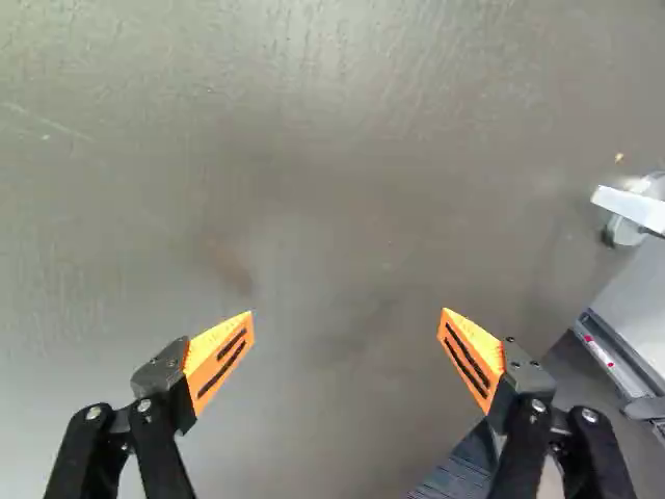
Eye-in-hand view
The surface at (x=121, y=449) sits 0.10 m from the camera.
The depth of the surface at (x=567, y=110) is 0.16 m.
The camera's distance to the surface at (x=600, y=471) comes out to 0.08 m.
